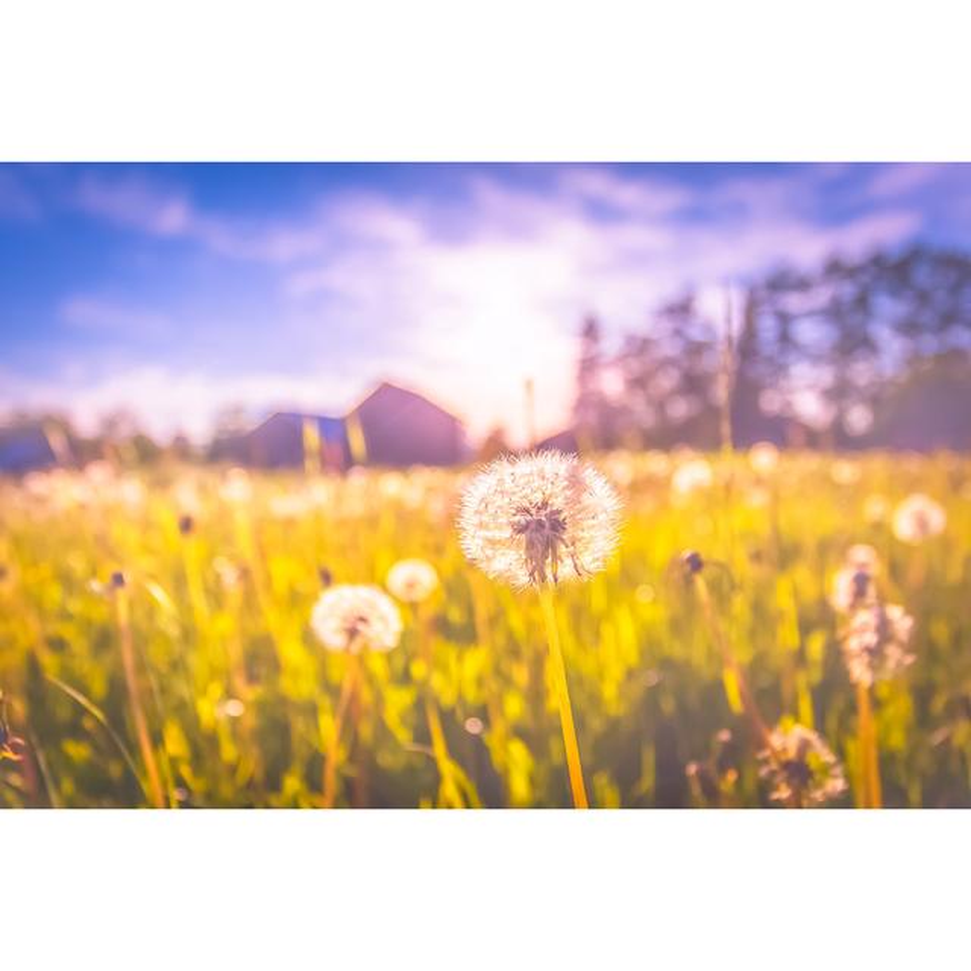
Operator: How far back from the lens is the dandelion stem at (563,698), in cm?
Robot: 36.7 cm.
Operator: will need to grip the dandelion stem at (563,698), how wide is it
Answer in cm.
Robot: 0.4 cm.
Operator: Could you tell me whether the white dandelion puff at (539,519) would fit into a gap 10 cm wide?
Robot: Yes.
Operator: Compute the depth of the white dandelion puff at (539,519) in camera coordinates. Answer in cm.
Robot: 30.9 cm.
